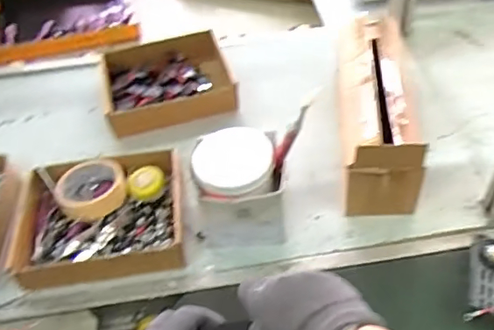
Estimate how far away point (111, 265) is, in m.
0.693
